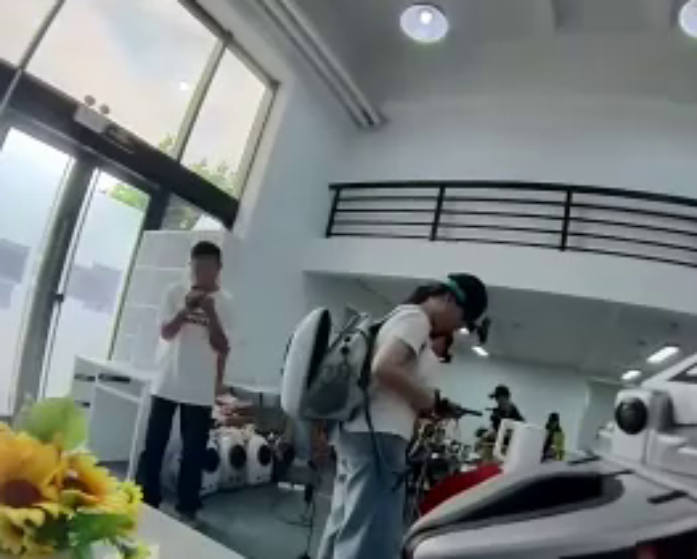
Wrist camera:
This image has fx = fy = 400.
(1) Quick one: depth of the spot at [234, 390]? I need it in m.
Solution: 4.17m
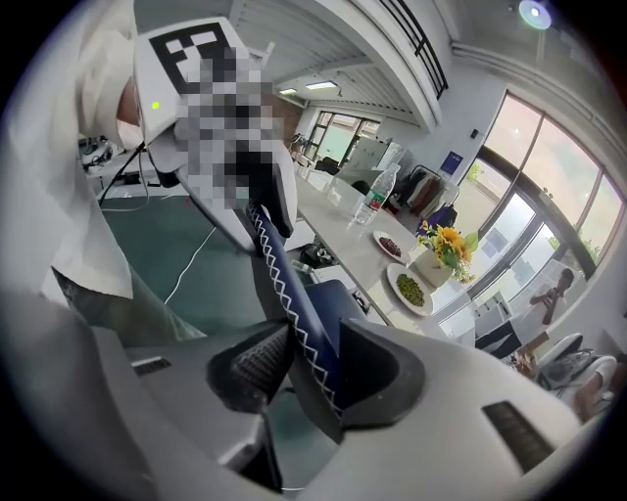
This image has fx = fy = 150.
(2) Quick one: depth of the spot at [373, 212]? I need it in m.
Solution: 0.47m
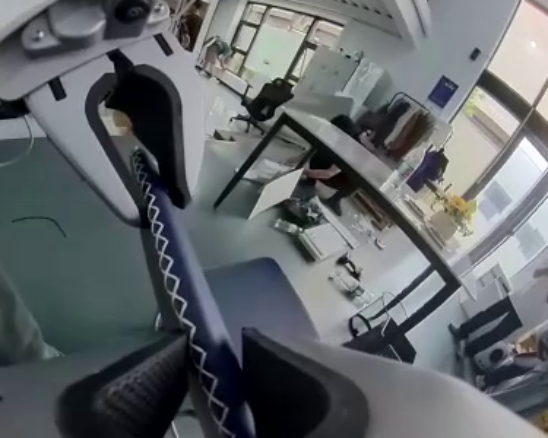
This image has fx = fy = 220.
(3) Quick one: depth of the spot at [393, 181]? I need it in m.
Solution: 0.95m
